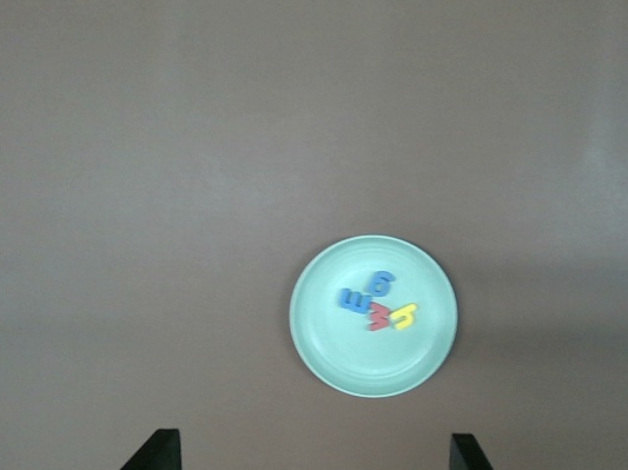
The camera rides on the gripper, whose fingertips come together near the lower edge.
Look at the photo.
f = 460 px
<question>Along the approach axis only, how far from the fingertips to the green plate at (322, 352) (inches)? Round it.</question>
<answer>16</answer>
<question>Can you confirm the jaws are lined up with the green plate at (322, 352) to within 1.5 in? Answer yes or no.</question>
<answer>No.</answer>
